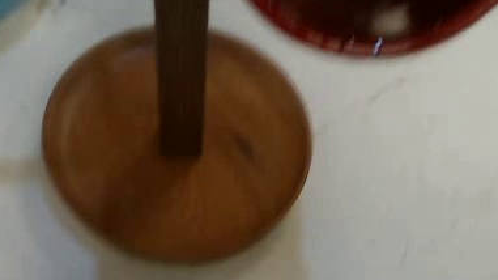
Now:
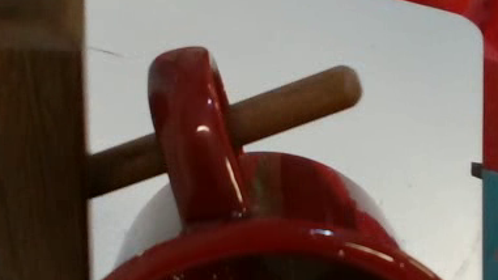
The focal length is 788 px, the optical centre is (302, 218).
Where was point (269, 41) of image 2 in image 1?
out of view
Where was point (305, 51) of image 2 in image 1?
out of view
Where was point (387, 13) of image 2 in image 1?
out of view
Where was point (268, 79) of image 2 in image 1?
out of view
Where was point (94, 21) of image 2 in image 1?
out of view
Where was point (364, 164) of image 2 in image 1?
out of view
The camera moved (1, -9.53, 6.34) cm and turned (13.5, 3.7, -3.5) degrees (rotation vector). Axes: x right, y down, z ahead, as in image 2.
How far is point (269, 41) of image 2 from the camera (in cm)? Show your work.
In image 1: out of view, so can't triangulate
Depth: about 64.7 cm
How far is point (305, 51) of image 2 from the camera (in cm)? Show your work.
In image 1: out of view, so can't triangulate
Depth: about 64.8 cm
